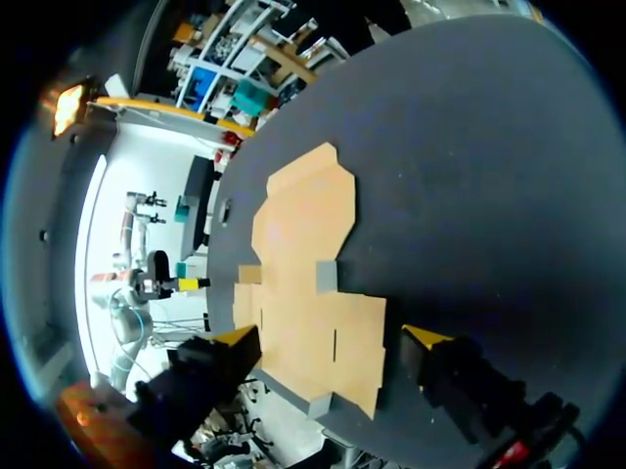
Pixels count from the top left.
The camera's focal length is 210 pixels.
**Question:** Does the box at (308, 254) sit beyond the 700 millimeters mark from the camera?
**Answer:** No

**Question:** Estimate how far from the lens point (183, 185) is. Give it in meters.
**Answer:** About 2.534 meters

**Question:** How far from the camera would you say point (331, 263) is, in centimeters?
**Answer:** About 24.1 centimeters

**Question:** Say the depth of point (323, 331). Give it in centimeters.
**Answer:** About 25.5 centimeters

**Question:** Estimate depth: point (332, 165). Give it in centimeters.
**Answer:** About 28.0 centimeters

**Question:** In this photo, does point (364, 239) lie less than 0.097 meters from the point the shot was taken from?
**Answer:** No

